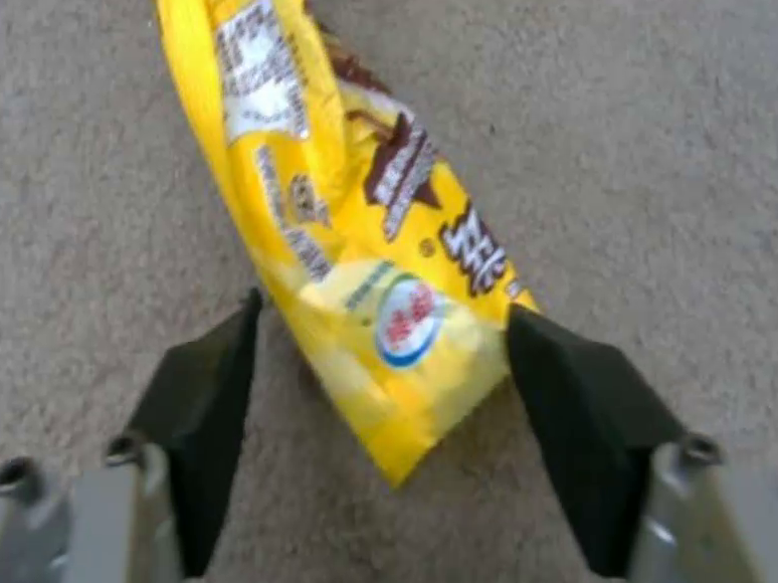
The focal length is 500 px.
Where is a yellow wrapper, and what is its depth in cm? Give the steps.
Position in the image: (390, 280)
Opposite edges: (250, 254), (428, 138)
Span in the image = sqrt((428 - 250)^2 + (254 - 138)^2) = 212 px
Physical span ≈ 5.4 cm
Depth = focal length * physical span / span in the image = 500 * 5.4 / 212 = 12.7 cm
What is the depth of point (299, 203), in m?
0.126
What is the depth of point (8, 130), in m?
0.165
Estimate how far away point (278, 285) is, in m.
0.126
